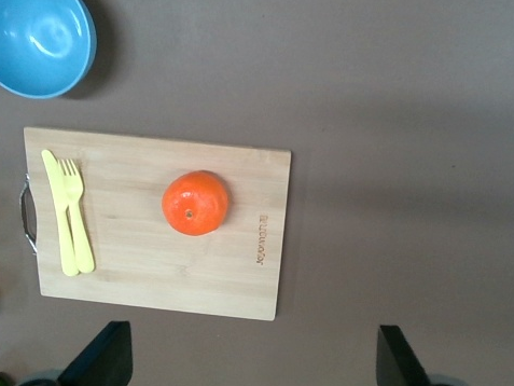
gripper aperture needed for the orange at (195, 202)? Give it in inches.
3.0 in.

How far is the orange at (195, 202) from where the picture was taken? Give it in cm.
47.0 cm.

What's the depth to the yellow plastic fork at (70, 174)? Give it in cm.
52.0 cm.

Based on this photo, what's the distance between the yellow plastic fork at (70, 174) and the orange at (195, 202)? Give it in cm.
17.8 cm.

